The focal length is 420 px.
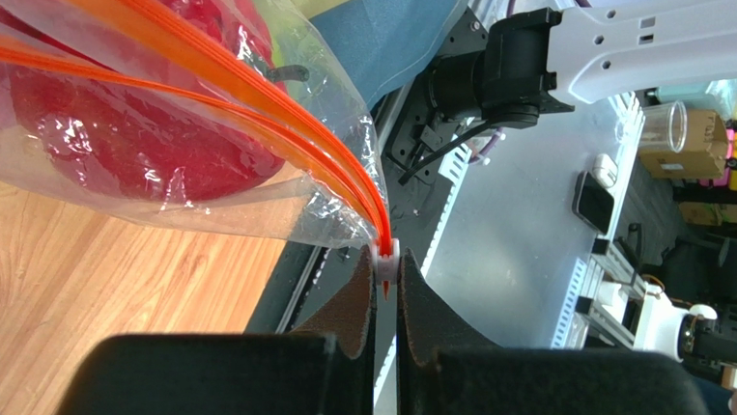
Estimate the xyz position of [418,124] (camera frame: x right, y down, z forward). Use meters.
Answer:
(0.051, -0.083, 0.414)

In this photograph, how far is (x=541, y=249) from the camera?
60.1cm

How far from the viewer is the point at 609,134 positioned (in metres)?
0.716

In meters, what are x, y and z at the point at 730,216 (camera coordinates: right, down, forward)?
(3.113, 0.078, 3.370)

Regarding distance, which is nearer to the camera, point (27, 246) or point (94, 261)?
point (27, 246)

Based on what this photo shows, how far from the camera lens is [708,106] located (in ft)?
9.018

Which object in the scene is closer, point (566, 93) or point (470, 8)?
point (566, 93)

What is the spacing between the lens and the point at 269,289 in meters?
0.346

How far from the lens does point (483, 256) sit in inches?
20.13

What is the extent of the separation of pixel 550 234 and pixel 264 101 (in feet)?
1.945

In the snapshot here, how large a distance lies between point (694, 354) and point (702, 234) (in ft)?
12.208

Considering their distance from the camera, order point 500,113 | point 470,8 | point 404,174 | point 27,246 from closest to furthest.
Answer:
point 27,246 < point 500,113 < point 404,174 < point 470,8

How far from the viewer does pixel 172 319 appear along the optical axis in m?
0.299

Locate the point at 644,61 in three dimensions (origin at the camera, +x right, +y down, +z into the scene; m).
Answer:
(0.182, -0.096, 0.261)

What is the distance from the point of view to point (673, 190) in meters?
3.578

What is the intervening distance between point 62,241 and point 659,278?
10.508 feet

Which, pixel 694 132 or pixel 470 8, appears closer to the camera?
pixel 470 8

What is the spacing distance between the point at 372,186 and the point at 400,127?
28.2 cm

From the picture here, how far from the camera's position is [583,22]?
28.8 centimetres

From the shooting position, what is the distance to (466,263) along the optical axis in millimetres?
490

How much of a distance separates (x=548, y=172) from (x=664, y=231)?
371.5 centimetres

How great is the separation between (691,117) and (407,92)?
3406 mm

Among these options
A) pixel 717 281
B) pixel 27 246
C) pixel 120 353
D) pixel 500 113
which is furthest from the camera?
pixel 717 281
